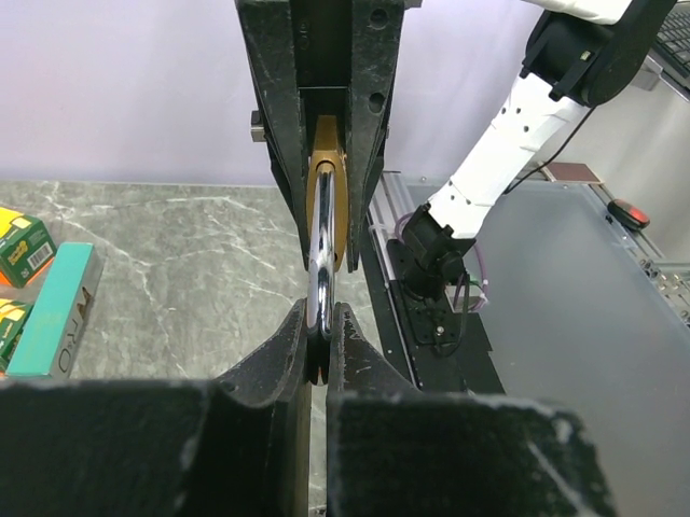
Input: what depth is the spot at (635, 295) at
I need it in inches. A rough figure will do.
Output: 29
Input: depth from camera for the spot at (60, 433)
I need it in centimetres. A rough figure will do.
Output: 3
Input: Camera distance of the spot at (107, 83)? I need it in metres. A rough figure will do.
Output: 0.63
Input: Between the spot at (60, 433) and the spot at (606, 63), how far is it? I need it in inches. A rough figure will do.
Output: 19
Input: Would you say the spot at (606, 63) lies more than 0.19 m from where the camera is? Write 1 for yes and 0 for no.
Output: 1
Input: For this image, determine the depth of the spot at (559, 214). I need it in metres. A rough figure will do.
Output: 0.85
